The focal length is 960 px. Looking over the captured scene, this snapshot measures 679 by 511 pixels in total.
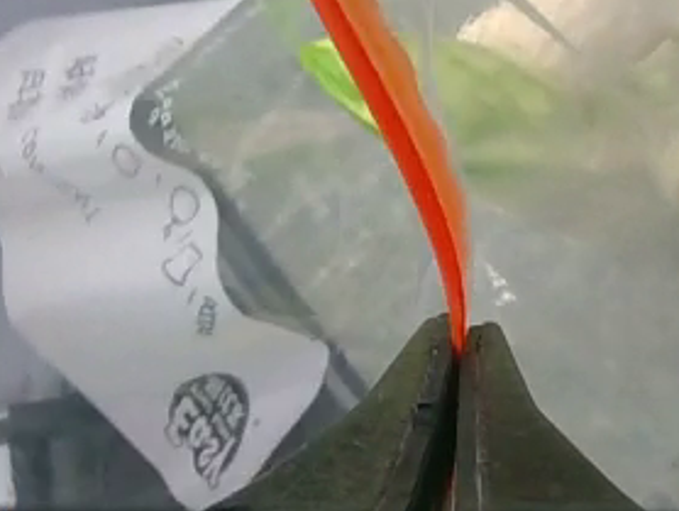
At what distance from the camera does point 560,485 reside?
8.3 centimetres

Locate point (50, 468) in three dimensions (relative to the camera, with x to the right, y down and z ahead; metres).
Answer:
(-0.128, 0.096, 0.462)

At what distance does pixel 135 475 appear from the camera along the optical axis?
0.47m

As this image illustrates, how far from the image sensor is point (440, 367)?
120 mm

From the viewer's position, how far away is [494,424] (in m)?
0.10

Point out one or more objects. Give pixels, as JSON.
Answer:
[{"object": "zipper", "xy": [352, 45]}]

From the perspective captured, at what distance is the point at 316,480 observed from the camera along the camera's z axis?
3.42 inches

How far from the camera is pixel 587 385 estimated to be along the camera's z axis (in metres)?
0.40

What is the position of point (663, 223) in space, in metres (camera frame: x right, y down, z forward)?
(0.128, -0.012, 0.366)

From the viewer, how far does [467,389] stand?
0.11 m

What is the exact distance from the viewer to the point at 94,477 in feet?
1.52
